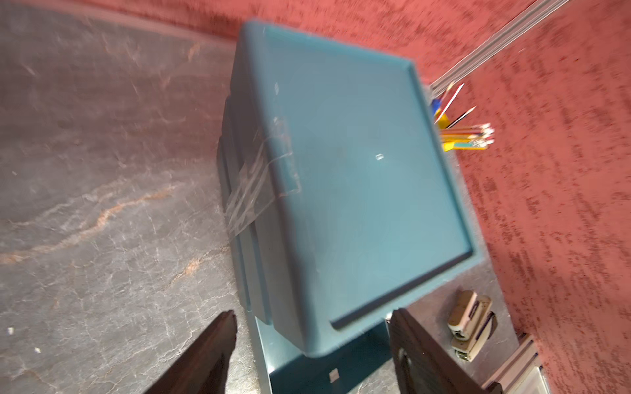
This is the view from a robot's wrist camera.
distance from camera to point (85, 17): 0.311 metres
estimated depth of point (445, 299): 0.492 metres
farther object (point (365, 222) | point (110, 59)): point (110, 59)
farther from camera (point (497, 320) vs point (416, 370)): point (497, 320)
